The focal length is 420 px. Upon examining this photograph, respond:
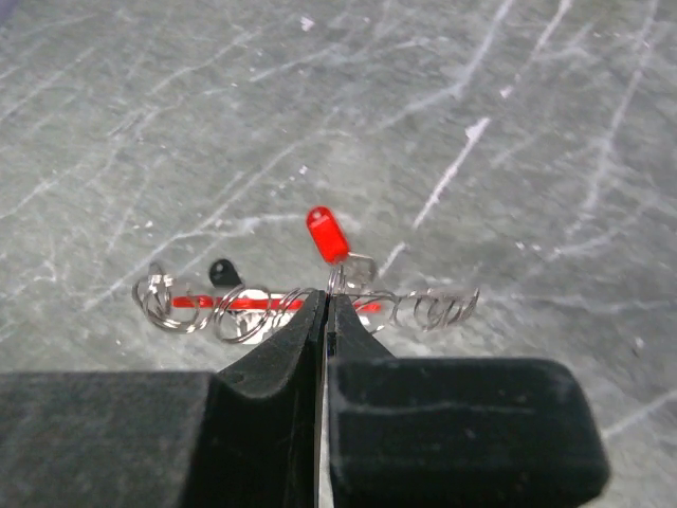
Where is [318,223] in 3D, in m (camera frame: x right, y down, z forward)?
(-0.021, -0.021, 0.319)

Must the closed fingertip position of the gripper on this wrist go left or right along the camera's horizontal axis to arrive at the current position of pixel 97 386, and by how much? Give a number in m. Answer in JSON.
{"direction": "left", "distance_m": 0.017}

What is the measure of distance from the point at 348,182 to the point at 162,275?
0.173m

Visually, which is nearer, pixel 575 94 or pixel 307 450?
pixel 307 450

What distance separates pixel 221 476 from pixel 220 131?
1.181ft

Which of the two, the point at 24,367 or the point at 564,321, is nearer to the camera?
the point at 564,321

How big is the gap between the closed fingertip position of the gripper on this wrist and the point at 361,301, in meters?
0.157

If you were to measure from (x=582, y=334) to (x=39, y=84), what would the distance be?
541mm

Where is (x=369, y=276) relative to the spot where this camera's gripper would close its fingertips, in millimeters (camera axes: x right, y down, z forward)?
(20, 2, 157)

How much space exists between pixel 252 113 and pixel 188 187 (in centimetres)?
8.4

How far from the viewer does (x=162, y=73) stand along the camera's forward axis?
0.387 metres

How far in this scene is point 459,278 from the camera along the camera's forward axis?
292mm

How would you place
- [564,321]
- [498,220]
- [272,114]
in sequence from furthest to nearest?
[272,114]
[498,220]
[564,321]

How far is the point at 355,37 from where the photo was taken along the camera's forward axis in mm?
347

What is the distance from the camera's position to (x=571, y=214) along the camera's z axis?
0.928ft

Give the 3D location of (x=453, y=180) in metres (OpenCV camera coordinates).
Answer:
(0.079, -0.052, 0.306)

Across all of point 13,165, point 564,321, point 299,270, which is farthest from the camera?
point 13,165

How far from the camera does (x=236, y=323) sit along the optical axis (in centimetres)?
32.3

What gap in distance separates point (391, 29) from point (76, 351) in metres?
0.380

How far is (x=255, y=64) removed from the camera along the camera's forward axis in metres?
0.365

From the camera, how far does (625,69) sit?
11.53 inches

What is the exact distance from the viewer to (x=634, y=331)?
0.261 metres

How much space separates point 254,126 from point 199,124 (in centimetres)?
5.4

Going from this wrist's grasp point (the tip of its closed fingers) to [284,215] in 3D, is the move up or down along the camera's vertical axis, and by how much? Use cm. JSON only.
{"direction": "up", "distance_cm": 4.5}

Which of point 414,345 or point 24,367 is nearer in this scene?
point 414,345

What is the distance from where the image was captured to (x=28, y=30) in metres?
0.440

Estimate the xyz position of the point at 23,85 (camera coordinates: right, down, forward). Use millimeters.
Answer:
(-334, -172, 426)
